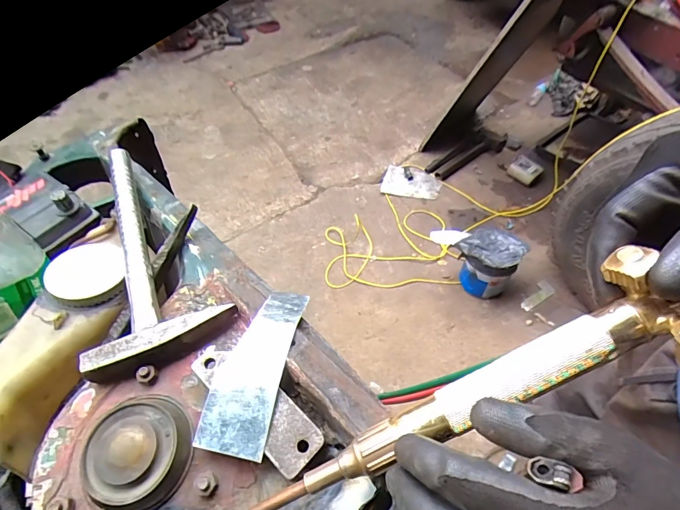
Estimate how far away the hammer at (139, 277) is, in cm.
38.8
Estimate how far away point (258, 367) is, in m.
0.308
